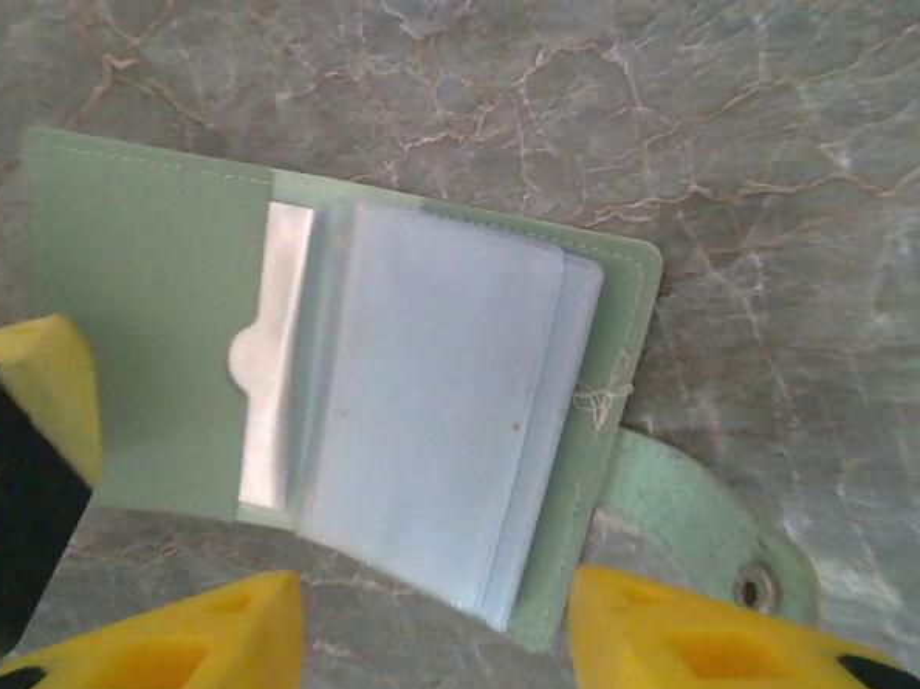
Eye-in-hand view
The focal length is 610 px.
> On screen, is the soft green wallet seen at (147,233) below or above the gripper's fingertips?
above
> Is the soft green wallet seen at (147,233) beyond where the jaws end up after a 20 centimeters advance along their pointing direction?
no
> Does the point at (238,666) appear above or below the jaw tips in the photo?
below
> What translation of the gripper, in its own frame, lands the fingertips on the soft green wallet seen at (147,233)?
left: 8.5 centimeters / up: 2.9 centimeters / forward: 11.2 centimeters
